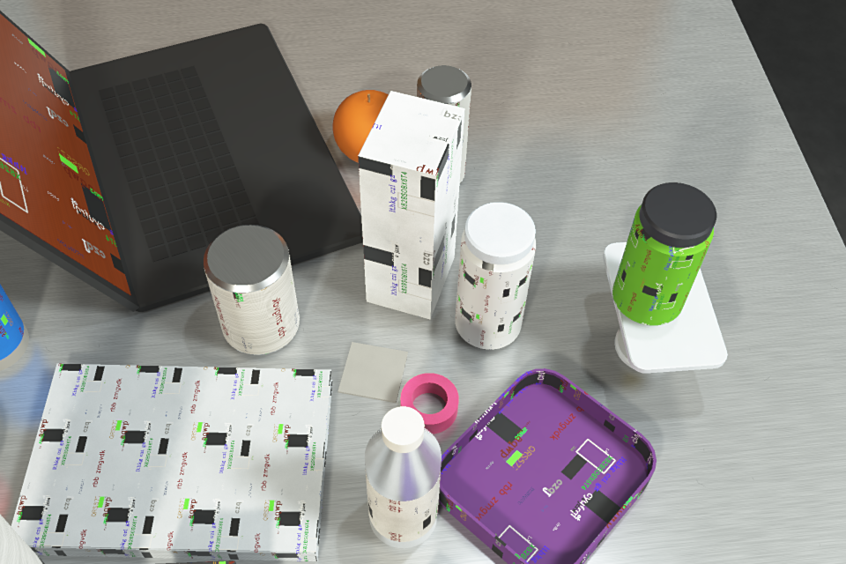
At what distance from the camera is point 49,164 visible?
2.959 ft

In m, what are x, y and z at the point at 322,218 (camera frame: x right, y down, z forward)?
(-0.104, -0.066, 0.975)

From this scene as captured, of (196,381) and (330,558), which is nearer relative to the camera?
(330,558)

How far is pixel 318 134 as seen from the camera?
1.044 m

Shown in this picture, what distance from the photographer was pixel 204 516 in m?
0.778

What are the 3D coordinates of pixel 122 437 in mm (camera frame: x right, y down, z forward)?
(-259, 134, 819)

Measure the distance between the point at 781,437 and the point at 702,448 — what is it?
74 millimetres

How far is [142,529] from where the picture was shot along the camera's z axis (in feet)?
2.530

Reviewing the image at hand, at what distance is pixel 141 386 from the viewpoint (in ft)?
2.783

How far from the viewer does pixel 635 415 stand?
33.88 inches

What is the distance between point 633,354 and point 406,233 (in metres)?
0.220

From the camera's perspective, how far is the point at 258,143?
103.5 centimetres

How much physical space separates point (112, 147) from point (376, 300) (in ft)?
1.152

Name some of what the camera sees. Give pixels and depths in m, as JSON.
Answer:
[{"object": "can", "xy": [252, 288], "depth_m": 0.805}, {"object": "jar", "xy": [494, 274], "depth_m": 0.796}]

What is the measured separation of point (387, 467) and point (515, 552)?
5.81 inches

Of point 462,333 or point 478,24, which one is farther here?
point 478,24

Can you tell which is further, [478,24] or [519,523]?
[478,24]

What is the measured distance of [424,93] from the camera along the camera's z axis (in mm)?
912
